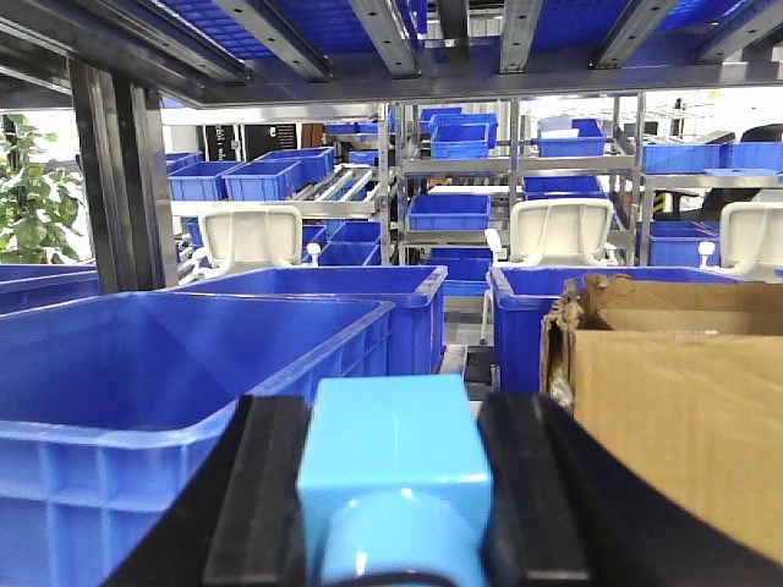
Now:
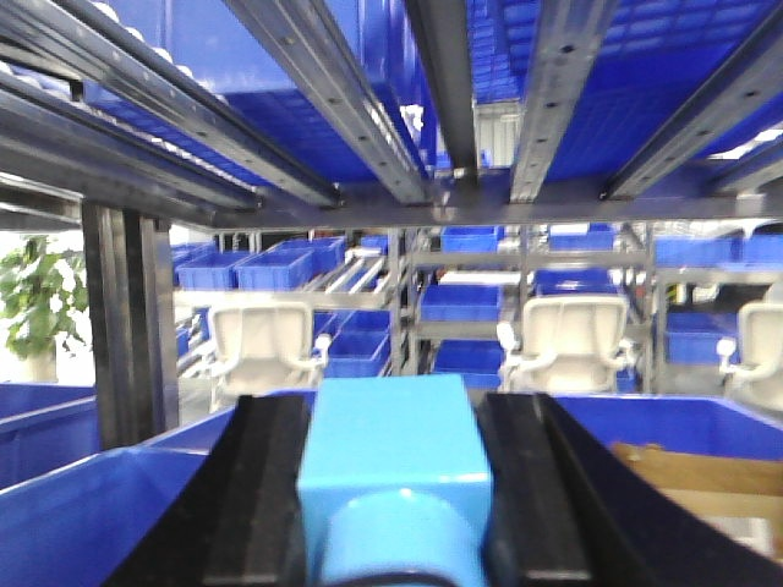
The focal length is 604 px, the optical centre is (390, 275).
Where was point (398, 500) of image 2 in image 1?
moved
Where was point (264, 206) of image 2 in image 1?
[254, 80]
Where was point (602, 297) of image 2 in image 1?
[589, 199]
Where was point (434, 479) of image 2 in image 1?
moved
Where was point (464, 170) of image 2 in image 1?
[454, 41]
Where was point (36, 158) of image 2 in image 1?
[27, 0]
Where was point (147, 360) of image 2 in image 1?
[145, 228]
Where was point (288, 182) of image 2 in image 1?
[277, 43]
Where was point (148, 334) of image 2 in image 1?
[145, 203]
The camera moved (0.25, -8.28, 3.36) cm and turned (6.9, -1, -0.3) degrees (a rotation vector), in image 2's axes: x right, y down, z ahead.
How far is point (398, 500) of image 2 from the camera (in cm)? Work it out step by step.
Same point in image 1: it moved, so can't triangulate
Estimated depth ≈ 8.5 cm
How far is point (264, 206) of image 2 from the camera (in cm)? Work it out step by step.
Same point in image 1: (254, 80)
Lens distortion: small
With the camera's turn undone = (254, 80) rotated by (-6.9, 1, 0.3) degrees = (270, 158)
Shift in y = 158 − 206 = -48 px
Pixels from centre = 158 − 275 = -117 px
Depth = (focal length × move down − pixels from centre × move ahead) / shift = (604 × (-8.28) − (-117) × 3.36) / (-48) = (-5001.12 − (-393.12)) / (-48) = -4608 / (-48) = 96.0 cm
